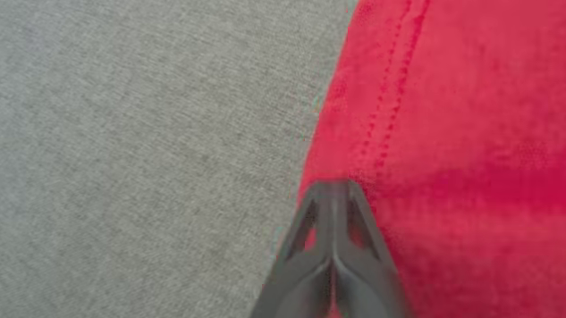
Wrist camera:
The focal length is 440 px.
Could you figure out which of pixel (283, 159) and pixel (55, 176) is farther away? Pixel (55, 176) is more distant.
Tell me the distance between pixel (119, 175) and pixel (283, 159). Answer in inches. Around 2.2 inches.
how much further back is pixel (248, 49) compared to pixel (235, 232)
Answer in inches. Just about 1.1 inches.
Estimate the distance from the camera to pixel (237, 136). Answer in inches. I'd estimate 5.6 inches.
Calculate the distance from pixel (55, 176) to pixel (105, 255). Answer in inches. I'd say 1.5 inches.
If I'm looking through this camera, how far away is pixel (105, 255) (inches)? Estimated at 5.6 inches.
